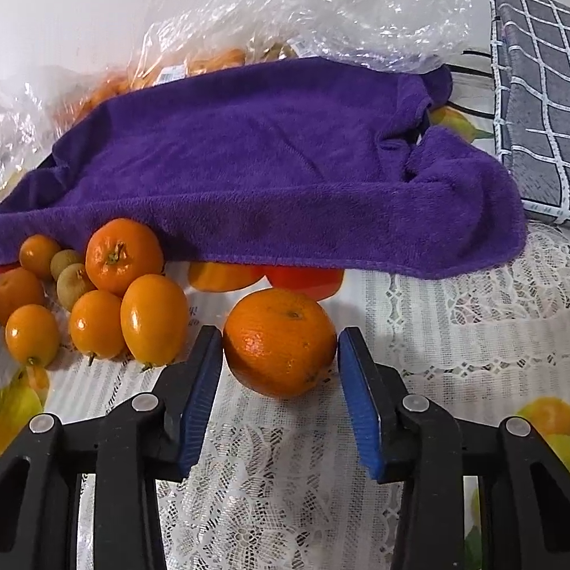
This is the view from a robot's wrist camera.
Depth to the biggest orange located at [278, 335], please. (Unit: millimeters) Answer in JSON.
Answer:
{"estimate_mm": 103}
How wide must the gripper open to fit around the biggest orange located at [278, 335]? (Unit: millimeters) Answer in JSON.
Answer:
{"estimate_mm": 36}
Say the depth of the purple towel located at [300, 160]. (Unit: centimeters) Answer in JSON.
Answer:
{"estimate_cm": 21.7}
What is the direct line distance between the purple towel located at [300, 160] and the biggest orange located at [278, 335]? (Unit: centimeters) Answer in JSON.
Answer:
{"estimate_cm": 14.0}
